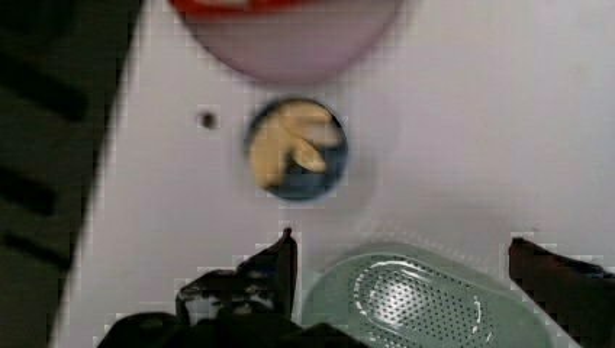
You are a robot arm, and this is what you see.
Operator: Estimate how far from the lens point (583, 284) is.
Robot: 127 millimeters
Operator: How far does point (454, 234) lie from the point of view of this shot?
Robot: 475 millimeters
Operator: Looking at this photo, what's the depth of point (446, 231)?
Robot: 478 millimeters
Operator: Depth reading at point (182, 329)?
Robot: 96 millimeters
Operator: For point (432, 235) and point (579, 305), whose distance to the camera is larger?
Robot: point (432, 235)
